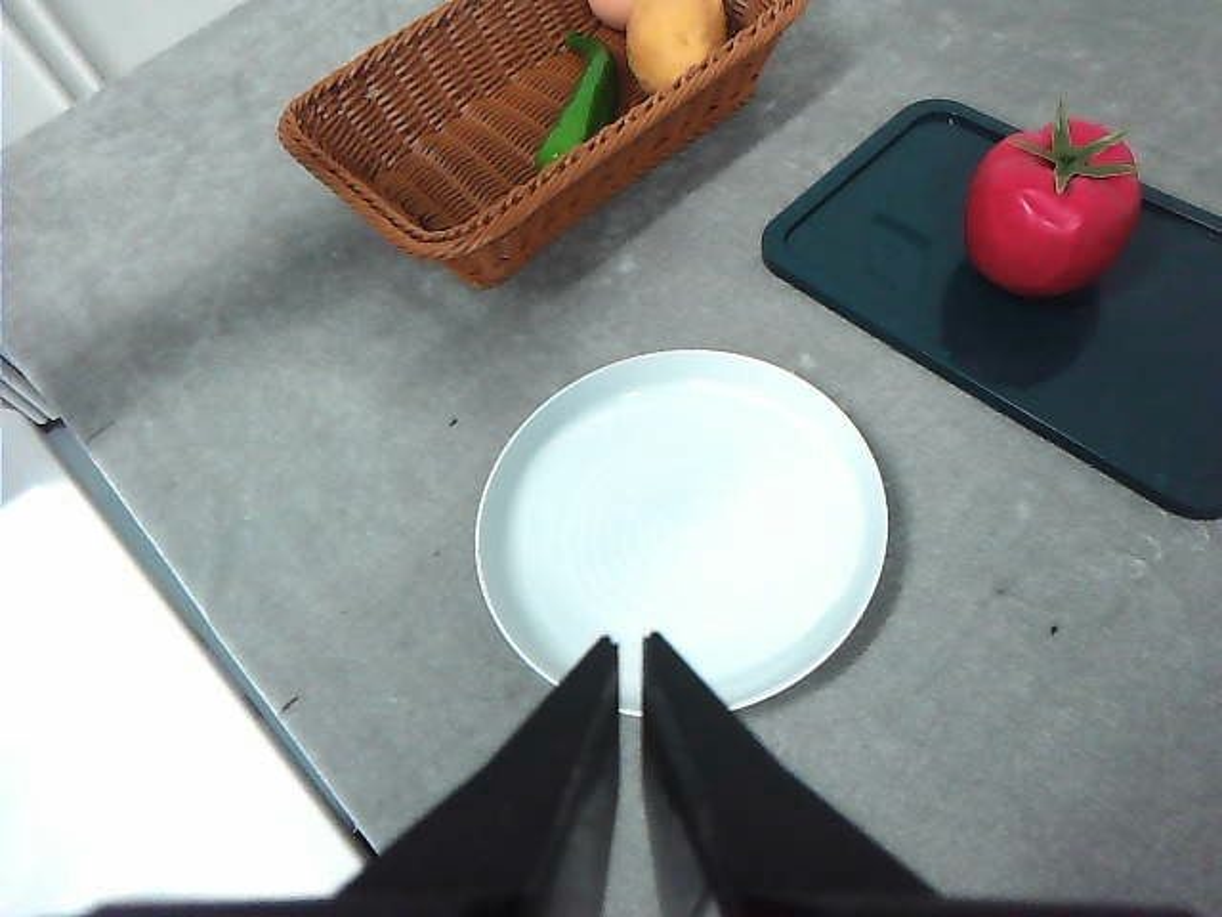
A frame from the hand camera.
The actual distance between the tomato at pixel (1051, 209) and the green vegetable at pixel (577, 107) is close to 27.1 centimeters.
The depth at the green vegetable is 51.3 centimeters.
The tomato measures 7.5 centimeters across.
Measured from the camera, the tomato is 38.6 centimeters away.
